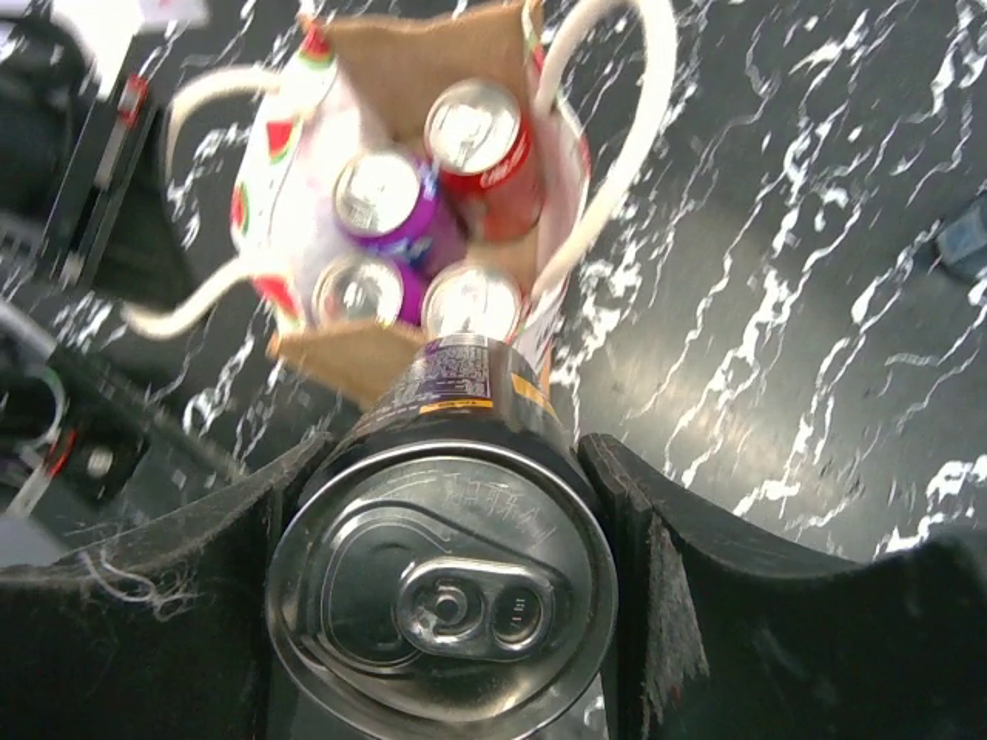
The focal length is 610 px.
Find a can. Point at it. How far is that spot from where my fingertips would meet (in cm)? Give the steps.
Where the fingertips would meet: at (461, 444), depth ≈ 14.9 cm
Can: at (478, 130), depth ≈ 34.7 cm
Ahead = object depth - fingertip depth = 34.7 - 14.9 = 19.8 cm
Right of the fingertips ≈ -0.1 cm
Down from the fingertips ≈ -15.8 cm
Distance = √(ahead² + right² + down²) = √(19.8² + (-0.1)² + (-15.8)²) = 25.3 cm
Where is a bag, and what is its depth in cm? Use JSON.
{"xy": [389, 62], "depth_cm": 35.3}
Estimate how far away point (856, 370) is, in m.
0.404
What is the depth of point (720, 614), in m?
0.065
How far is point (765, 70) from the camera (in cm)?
43.9
